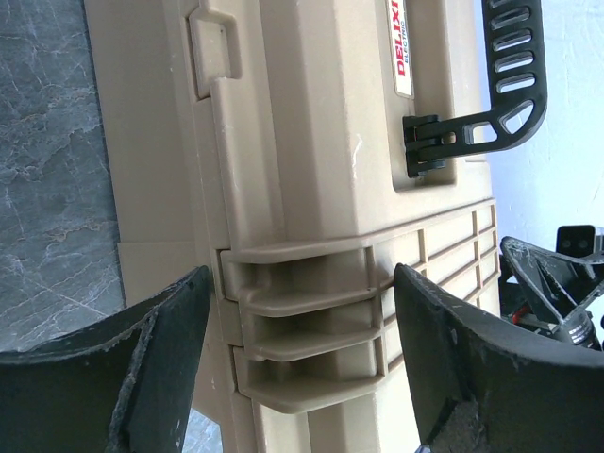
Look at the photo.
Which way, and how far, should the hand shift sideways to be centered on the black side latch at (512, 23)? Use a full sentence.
Laterally, the black side latch at (512, 23) lies away from the gripper tips by 0.103 metres right.
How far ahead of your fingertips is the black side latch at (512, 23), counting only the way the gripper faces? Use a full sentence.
Along where the gripper points, the separation between its tips and the black side latch at (512, 23) is 0.109 metres.
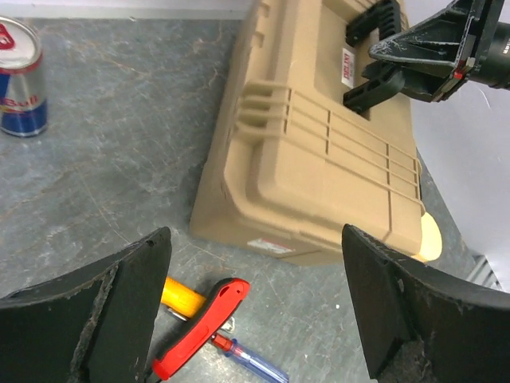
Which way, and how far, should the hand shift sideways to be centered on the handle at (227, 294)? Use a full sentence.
Laterally, the handle at (227, 294) lies away from the gripper tips by 0.037 metres left.
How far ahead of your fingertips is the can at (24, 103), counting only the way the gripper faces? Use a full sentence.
Along where the gripper points, the separation between its tips and the can at (24, 103) is 0.176 metres.
